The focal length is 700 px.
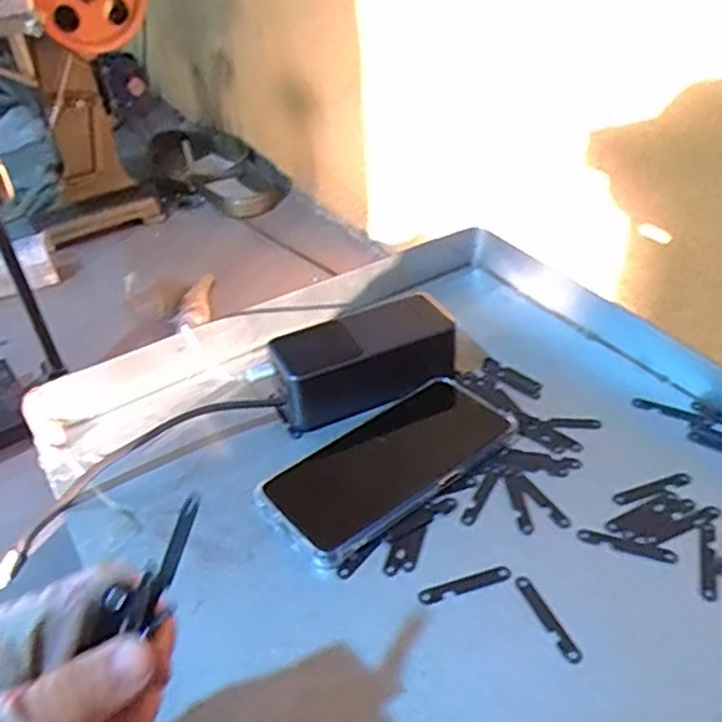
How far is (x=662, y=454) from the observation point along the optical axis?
0.441 meters

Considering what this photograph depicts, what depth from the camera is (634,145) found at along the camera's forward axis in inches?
51.48

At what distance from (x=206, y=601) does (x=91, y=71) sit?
2.132 metres

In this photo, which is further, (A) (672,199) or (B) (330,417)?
(A) (672,199)

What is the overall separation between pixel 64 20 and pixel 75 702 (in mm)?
2140

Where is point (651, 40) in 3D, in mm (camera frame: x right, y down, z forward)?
(827, -912, 1989)

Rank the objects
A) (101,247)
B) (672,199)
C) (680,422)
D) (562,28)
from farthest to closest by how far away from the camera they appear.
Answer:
(101,247) → (562,28) → (672,199) → (680,422)

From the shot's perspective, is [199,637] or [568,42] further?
[568,42]

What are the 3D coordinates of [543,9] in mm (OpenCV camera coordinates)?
(499, -962, 1913)

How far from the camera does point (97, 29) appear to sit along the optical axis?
79.08 inches

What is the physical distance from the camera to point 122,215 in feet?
7.798

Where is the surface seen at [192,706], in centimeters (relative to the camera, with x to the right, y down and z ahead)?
(-8.1, 16.6, 33.5)

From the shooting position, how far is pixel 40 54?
1.940m

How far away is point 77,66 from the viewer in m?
2.072

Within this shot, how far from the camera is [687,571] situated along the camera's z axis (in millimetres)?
373

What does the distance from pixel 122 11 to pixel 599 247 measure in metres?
1.668

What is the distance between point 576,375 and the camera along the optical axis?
51.4 cm

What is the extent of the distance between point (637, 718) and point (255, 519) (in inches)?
8.97

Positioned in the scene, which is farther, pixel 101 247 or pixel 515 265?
pixel 101 247

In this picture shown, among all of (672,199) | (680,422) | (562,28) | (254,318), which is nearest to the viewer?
(680,422)

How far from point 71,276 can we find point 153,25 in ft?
2.855

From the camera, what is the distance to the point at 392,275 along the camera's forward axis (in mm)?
598

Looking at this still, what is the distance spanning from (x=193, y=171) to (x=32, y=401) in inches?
91.97
